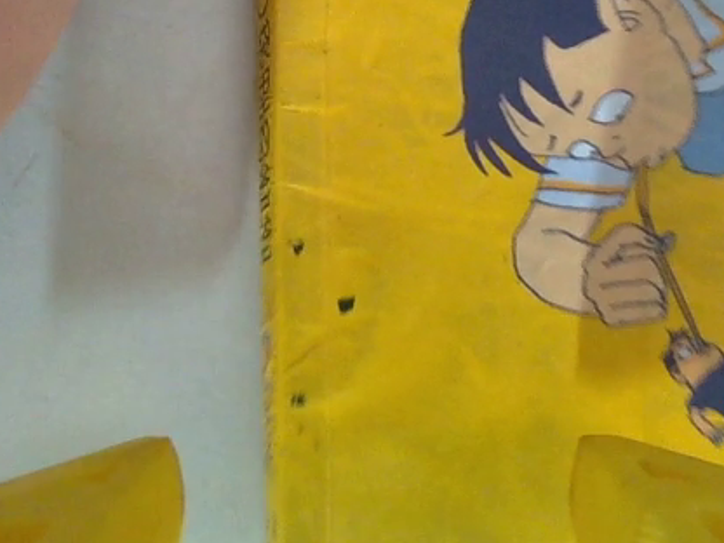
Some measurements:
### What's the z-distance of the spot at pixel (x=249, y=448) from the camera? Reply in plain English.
From the lens, the spot at pixel (x=249, y=448) is about 0.107 metres away.

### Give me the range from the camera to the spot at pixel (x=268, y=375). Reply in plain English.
The distance from the camera to the spot at pixel (x=268, y=375) is 0.105 metres.

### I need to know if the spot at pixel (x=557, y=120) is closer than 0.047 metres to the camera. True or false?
False

